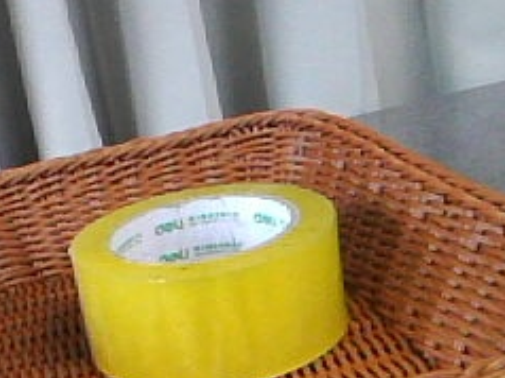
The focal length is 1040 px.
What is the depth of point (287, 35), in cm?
73.5
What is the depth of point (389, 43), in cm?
74.2
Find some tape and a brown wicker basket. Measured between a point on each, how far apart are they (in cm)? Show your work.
Tape: at (206, 285), depth ≈ 37.5 cm
Brown wicker basket: at (503, 328), depth ≈ 34.3 cm
Gap in the image plane ≈ 9.6 cm
Depth gap = 37.5 − 34.3 = 3.2 cm
Distance = √(gap in the image plane² + depth gap²) = √(9.6² + 3.2²) = 10.1 cm
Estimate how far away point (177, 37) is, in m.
0.712
